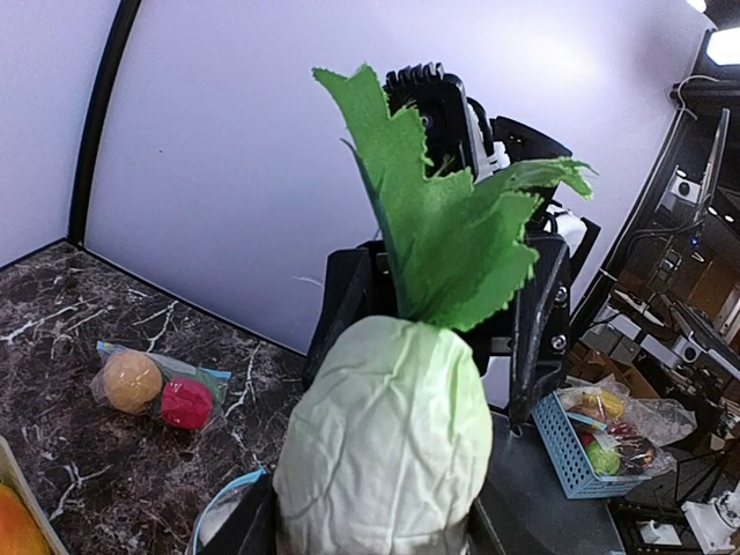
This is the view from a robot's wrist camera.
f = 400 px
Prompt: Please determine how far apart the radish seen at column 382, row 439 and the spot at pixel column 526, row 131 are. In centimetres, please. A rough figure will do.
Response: 21 cm

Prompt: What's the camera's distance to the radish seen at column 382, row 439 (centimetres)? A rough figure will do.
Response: 7 cm

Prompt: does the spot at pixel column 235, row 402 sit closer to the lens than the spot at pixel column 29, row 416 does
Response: no

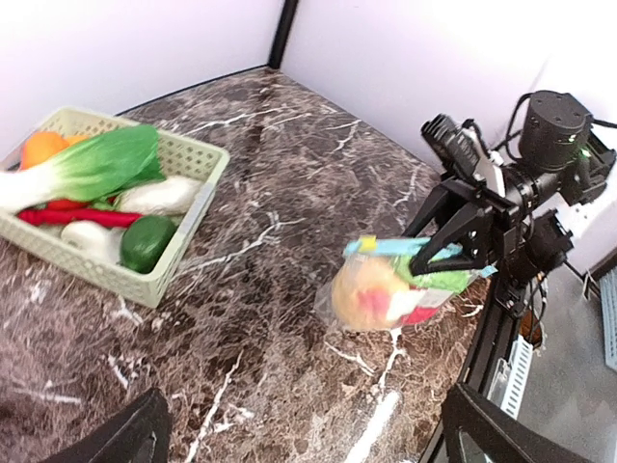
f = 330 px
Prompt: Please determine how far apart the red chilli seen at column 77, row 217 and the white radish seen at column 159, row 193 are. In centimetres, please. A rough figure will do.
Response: 11 cm

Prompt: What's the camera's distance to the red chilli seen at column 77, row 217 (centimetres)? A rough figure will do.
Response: 33 cm

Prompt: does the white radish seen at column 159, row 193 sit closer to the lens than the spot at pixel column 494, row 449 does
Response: no

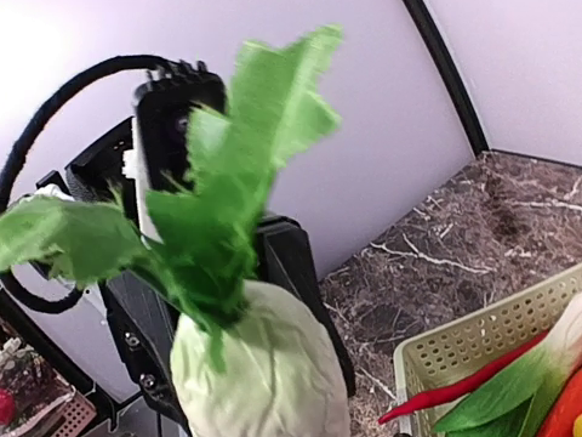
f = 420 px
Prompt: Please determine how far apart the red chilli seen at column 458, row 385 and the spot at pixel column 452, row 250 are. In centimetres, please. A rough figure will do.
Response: 32 cm

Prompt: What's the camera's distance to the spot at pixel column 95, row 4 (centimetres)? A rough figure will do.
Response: 60 cm

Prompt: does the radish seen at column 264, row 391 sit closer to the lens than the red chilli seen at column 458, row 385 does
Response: yes

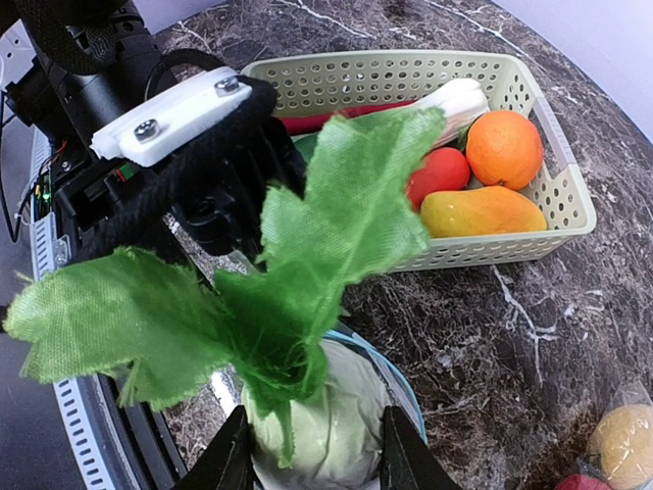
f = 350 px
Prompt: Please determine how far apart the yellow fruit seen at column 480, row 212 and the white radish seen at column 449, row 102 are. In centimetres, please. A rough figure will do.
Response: 12 cm

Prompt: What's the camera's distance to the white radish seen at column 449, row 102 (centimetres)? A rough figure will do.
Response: 30 cm

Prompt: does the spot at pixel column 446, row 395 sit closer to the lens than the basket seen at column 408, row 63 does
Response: yes

